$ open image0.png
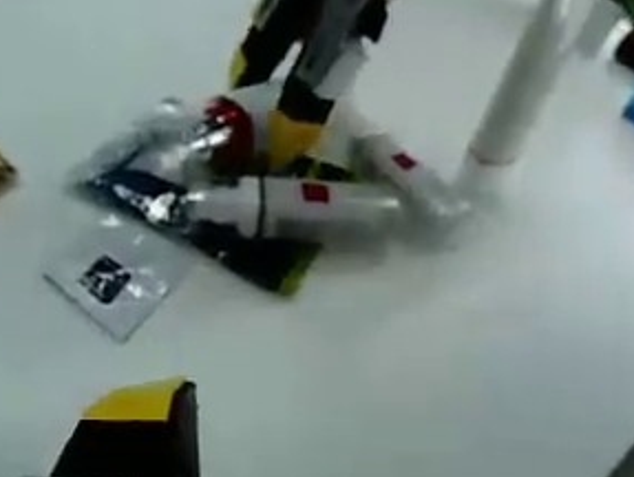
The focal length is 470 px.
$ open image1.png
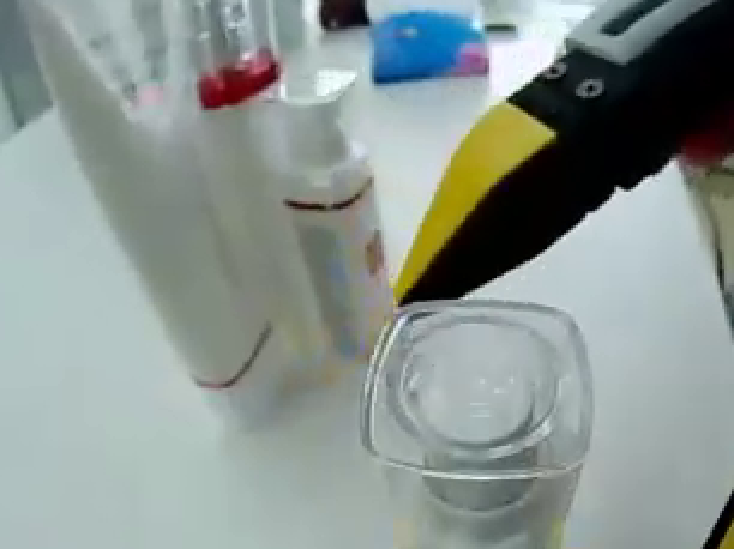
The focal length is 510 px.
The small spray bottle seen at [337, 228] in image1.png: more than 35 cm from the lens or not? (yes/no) No
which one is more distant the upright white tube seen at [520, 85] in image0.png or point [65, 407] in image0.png upright white tube seen at [520, 85] in image0.png
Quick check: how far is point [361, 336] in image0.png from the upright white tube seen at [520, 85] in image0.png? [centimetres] 19
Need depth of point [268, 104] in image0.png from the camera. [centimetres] 29
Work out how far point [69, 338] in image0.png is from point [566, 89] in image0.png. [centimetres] 67
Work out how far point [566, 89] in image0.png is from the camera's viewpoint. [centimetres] 58
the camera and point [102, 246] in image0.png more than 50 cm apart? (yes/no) No
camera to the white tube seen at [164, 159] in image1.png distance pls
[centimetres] 14
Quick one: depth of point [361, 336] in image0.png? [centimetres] 23
